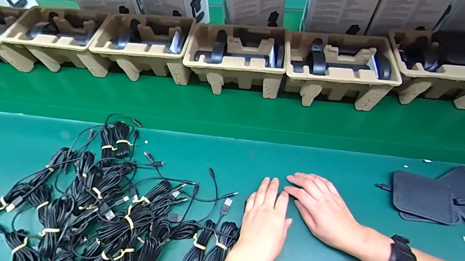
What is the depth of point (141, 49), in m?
0.561
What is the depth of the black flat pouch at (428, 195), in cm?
43.9
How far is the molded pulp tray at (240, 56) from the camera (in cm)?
58.5
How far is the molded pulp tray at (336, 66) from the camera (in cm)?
55.1
